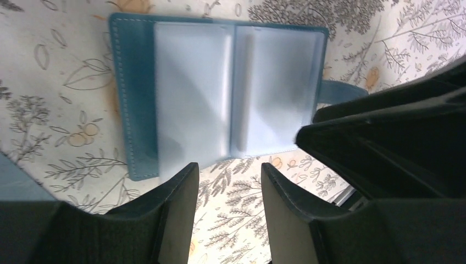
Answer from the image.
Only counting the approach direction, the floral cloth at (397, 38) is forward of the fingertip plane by 5.4 inches.
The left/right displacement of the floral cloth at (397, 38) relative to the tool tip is 6.4 inches to the right.
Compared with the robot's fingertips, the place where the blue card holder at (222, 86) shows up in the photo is higher.
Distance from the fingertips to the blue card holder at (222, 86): 2.1 inches.
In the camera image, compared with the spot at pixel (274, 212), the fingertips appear higher.
